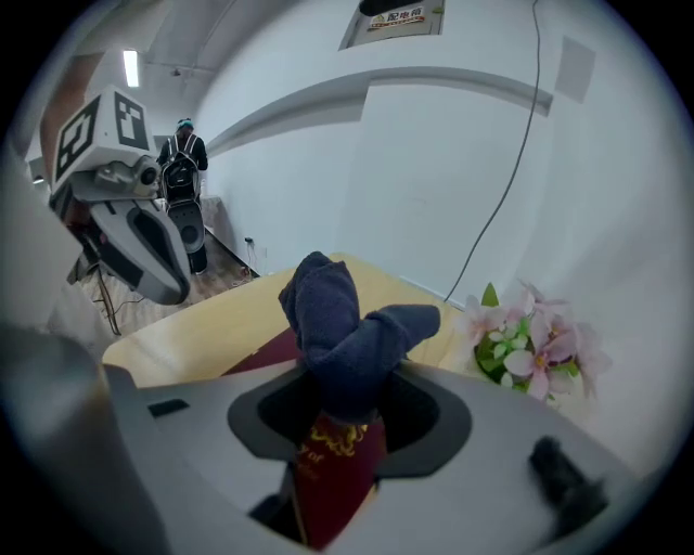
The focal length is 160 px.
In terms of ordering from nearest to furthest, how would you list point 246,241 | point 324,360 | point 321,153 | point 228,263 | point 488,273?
point 324,360, point 488,273, point 321,153, point 246,241, point 228,263

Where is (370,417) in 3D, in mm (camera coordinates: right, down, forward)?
(13, 89, 85)

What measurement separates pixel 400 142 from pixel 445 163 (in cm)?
17.5

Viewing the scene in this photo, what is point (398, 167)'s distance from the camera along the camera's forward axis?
0.508 meters

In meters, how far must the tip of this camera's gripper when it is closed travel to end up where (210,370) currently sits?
0.184

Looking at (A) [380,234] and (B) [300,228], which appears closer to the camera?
(A) [380,234]

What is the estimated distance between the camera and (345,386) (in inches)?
2.99

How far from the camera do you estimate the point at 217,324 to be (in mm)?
209

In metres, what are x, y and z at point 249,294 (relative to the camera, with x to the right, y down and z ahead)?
(-0.189, 0.032, 0.282)

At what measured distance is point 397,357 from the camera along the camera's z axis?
85 millimetres

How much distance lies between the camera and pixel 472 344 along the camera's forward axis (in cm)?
13.5

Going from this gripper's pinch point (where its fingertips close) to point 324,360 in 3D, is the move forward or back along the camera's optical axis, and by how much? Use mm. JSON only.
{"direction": "back", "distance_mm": 28}

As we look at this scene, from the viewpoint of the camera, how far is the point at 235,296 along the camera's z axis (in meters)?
0.267

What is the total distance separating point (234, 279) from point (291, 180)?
119.9cm

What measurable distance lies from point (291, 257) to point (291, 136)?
766 millimetres

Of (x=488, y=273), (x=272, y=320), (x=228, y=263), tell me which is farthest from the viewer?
(x=228, y=263)

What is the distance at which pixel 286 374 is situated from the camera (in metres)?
0.073

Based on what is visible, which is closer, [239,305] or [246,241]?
[239,305]

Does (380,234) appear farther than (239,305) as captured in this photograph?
Yes

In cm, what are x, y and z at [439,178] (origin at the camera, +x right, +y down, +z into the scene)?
(29.1, -32.1, 44.5)

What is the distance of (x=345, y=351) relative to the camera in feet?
0.261

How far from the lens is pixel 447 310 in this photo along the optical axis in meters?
0.378

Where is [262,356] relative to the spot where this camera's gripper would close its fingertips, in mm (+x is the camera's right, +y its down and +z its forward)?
(-81, 27, 40)

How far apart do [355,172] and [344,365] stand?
71.2cm

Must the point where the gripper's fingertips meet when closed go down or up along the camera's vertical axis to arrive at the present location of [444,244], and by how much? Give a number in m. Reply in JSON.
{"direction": "up", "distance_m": 0.164}

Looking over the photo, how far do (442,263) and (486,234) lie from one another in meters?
0.170

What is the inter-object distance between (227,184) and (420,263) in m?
2.020
